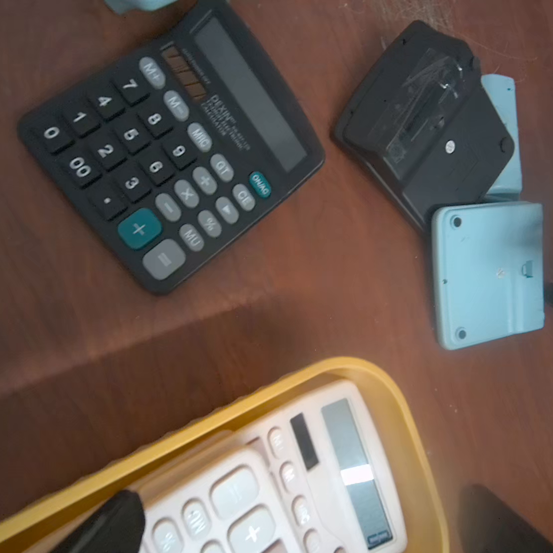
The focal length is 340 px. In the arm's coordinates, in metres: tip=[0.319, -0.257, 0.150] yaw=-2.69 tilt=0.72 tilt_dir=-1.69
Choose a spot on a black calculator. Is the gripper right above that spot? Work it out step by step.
Black calculator: pixel (176, 146)
Going straight down, the gripper lands at: (228, 429)
Error right in the image ≈ -0.030 m
Error up in the image ≈ 0.155 m
Image right, in the arm's axes = (cos(yaw), sin(yaw)) = (cos(-2.69), sin(-2.69)) = (-0.900, -0.436)
Image up, in the arm's axes = (-sin(yaw), cos(yaw)) = (0.436, -0.900)
Move = error right · image right + error up · image up = -0.030 · (-0.900, -0.436) + 0.155 · (0.436, -0.900) = (0.095, -0.126) m
Target = tip + move = (0.319, -0.257) + (0.095, -0.126) = (0.414, -0.383) m
Length of the move = √(0.095² + (-0.126)²) = 0.158 m
Lined up (within 0.02 m)? 0.158 ≥ 0.02, so no
